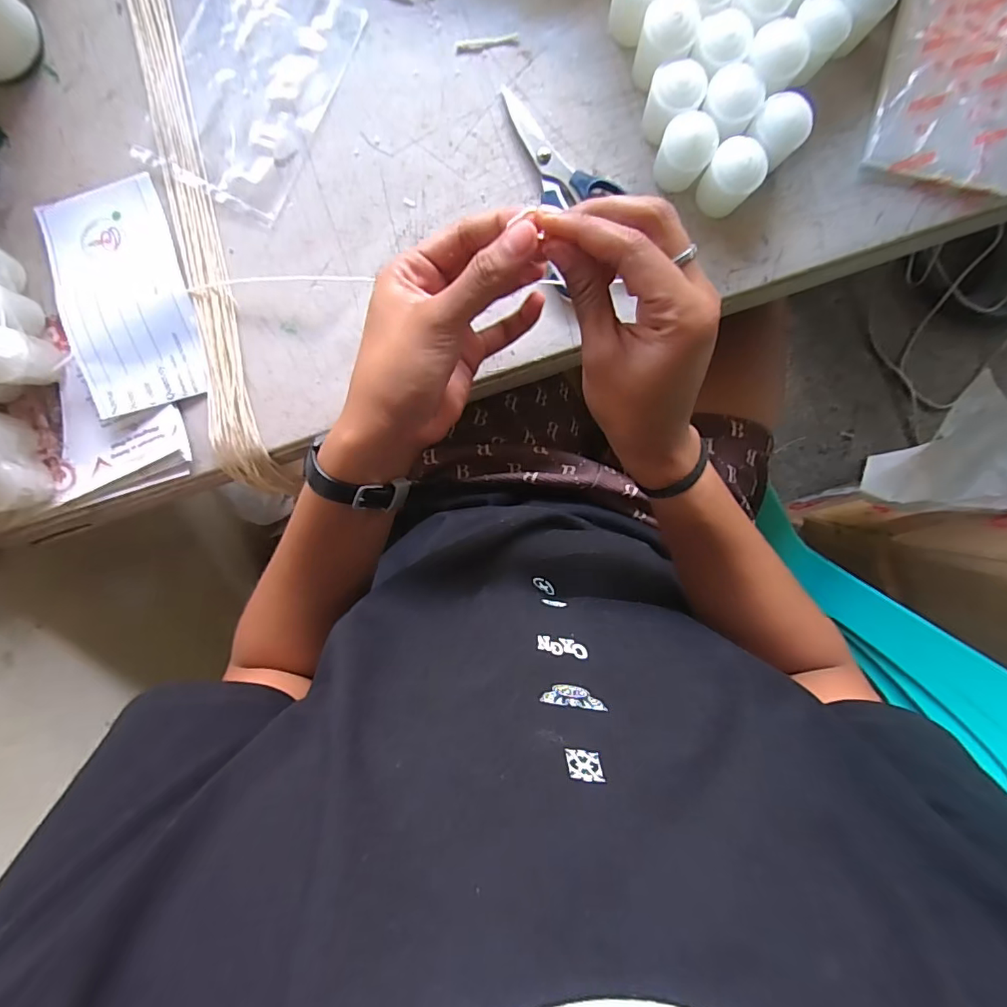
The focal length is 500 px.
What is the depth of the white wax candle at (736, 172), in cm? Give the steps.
Edge pixels: (753, 138), (710, 217)
Actual span ≈ 6.6 cm
Apparent span = √((753 - 710)² + (217 - 138)²) = 90 px
Distance from the camera = focal length × actual span / apparent span = 500 × 6.6 / 90 = 36.7 cm
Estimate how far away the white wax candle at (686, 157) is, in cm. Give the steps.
Edge pixels: (704, 112), (664, 192)
Actual span ≈ 6.6 cm
Apparent span = √((704 - 664)² + (192 - 112)²) = 89 px
Distance from the camera = focal length × actual span / apparent span = 500 × 6.6 / 89 = 37.1 cm
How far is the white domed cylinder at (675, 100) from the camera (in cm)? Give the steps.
Edge pixels: (642, 130), (706, 73)
Actual span ≈ 6.3 cm
Apparent span = √((706 - 642)² + (130 - 73)²) = 86 px
Distance from the camera = focal length × actual span / apparent span = 500 × 6.3 / 86 = 36.6 cm
